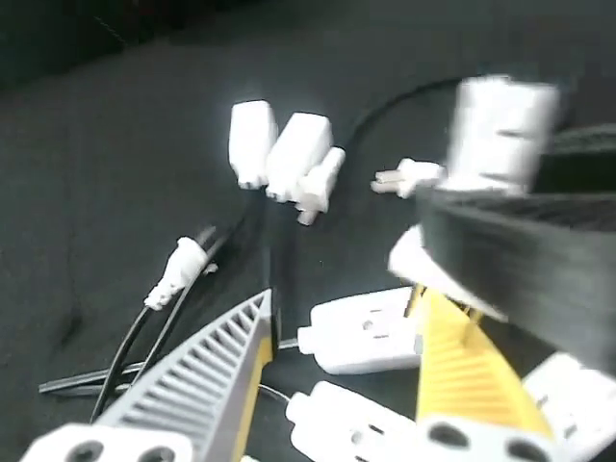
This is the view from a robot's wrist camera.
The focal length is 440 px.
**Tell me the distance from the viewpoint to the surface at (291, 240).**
25.4 cm

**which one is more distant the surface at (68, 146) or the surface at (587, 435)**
the surface at (68, 146)

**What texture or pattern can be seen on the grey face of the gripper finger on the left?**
It has a row of parallel ridges or slots running along it.

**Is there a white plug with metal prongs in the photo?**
Yes, there is a white plug with metal prongs.

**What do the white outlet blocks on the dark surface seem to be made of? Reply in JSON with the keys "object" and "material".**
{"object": "white outlet blocks", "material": "plastic"}

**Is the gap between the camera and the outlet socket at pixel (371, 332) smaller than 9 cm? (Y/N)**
N

